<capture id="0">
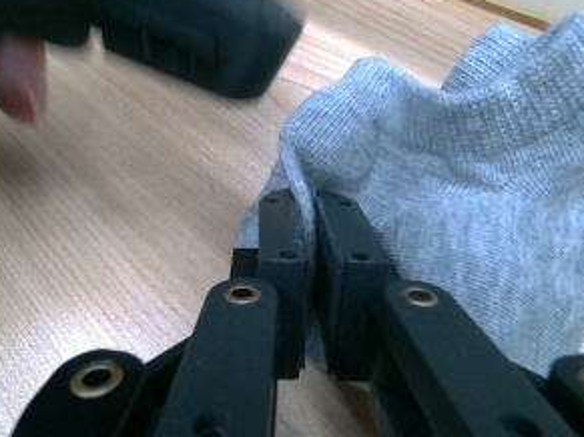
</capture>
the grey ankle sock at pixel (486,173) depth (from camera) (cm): 9
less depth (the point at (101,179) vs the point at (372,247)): point at (372,247)
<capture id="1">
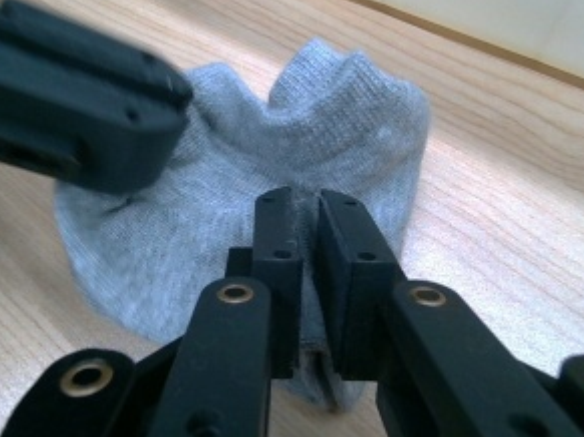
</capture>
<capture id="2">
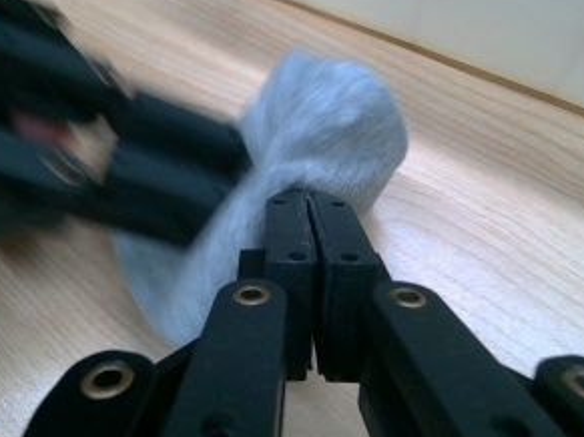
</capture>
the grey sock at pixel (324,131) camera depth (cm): 10
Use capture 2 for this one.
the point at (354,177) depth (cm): 10
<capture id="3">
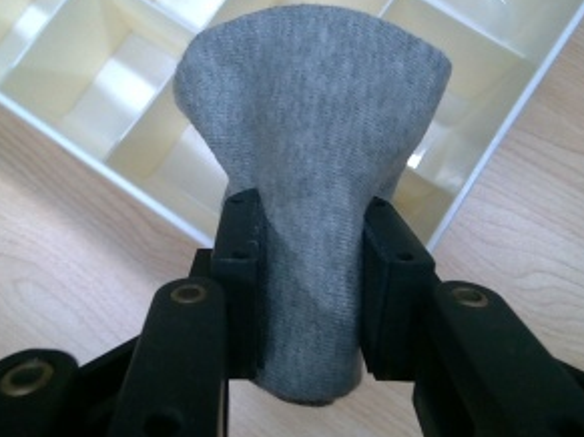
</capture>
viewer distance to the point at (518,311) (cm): 21
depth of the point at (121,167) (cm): 18
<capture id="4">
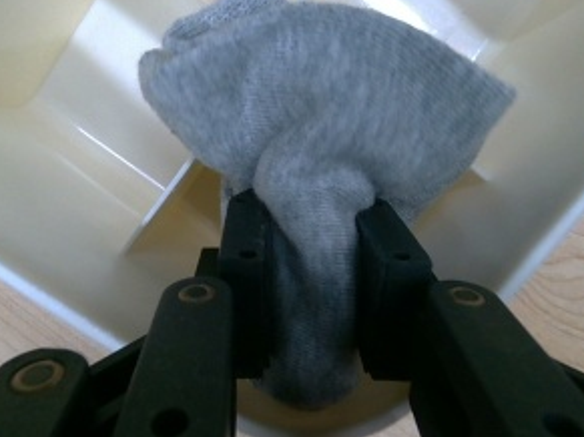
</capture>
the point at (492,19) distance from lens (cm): 14
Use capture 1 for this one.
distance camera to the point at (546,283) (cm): 11
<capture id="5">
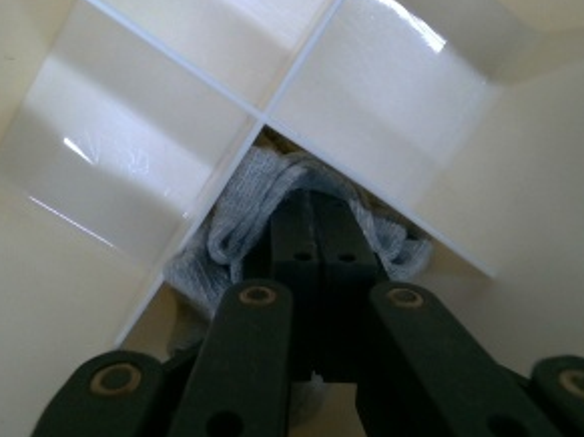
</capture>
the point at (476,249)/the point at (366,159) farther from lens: point at (366,159)
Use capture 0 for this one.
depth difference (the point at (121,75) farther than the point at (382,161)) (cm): 7
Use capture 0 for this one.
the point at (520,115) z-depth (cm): 8
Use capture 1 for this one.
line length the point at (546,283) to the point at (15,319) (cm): 14
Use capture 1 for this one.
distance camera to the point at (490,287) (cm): 11
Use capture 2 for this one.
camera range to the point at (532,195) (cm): 15
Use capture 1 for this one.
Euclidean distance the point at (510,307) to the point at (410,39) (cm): 10
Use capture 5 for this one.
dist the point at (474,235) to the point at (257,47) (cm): 8
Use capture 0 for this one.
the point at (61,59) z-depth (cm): 18
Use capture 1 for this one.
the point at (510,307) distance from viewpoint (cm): 11
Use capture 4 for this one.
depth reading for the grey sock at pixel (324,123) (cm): 8
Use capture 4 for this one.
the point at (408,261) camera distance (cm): 7
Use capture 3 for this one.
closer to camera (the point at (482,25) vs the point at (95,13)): point at (95,13)
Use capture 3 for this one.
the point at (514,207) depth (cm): 22
